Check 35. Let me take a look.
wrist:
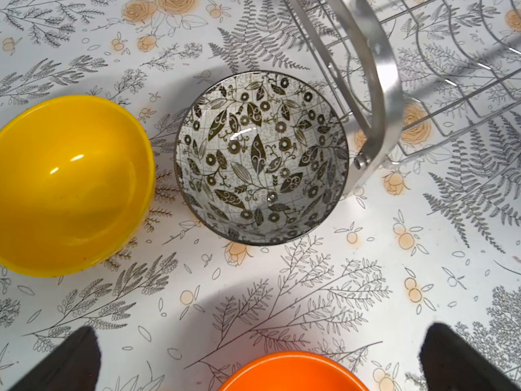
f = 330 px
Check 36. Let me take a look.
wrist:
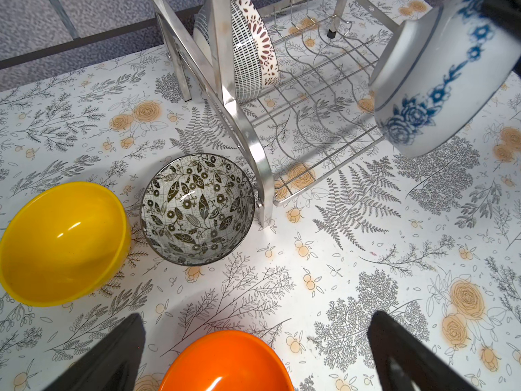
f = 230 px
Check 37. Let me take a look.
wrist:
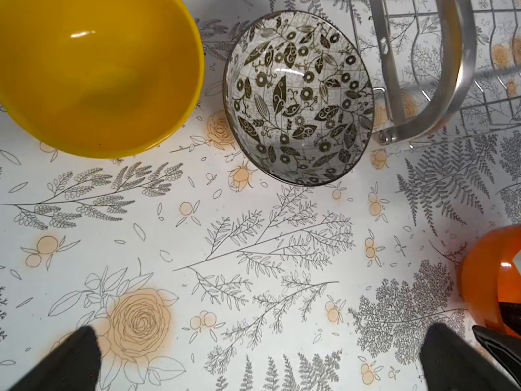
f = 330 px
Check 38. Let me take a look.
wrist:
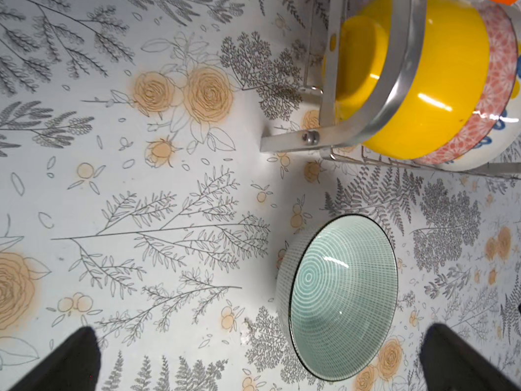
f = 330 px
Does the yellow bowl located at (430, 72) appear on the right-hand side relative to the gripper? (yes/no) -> yes
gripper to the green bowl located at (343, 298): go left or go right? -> right
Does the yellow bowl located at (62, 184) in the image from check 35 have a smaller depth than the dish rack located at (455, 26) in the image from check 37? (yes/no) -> no
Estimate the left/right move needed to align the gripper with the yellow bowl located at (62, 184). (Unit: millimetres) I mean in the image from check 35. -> 147 left
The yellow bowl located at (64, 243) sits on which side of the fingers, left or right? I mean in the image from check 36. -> left
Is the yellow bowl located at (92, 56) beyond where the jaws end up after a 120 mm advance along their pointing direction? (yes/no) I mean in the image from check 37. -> yes
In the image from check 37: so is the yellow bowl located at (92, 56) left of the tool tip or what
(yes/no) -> yes
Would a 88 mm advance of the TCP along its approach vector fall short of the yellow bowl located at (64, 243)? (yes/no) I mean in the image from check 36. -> yes
